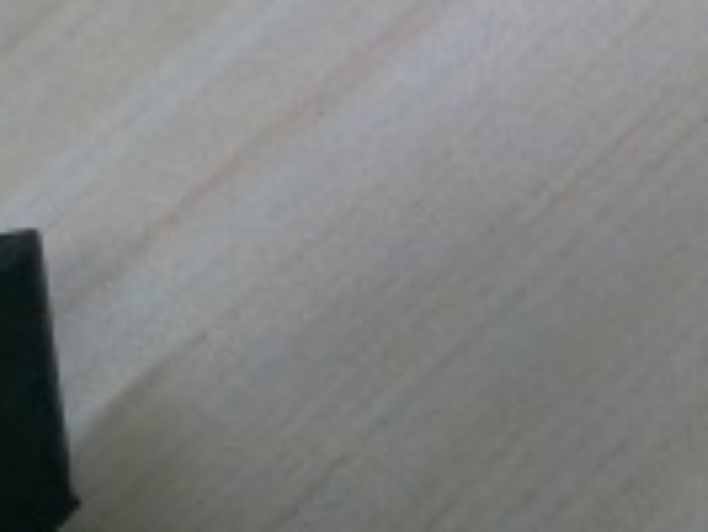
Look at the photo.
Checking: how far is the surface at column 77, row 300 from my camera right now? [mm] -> The surface at column 77, row 300 sits 110 mm from the camera.
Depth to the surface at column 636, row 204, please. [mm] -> The estimated depth of the surface at column 636, row 204 from the camera is 106 mm.
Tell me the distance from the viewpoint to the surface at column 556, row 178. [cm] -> The range from the camera to the surface at column 556, row 178 is 10.8 cm.
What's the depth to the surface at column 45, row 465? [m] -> Measured from the camera, the surface at column 45, row 465 is 0.094 m away.
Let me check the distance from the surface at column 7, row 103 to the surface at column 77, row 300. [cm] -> The surface at column 77, row 300 lies at a distance from the surface at column 7, row 103 of about 2.3 cm.
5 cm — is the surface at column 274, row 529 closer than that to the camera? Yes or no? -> no
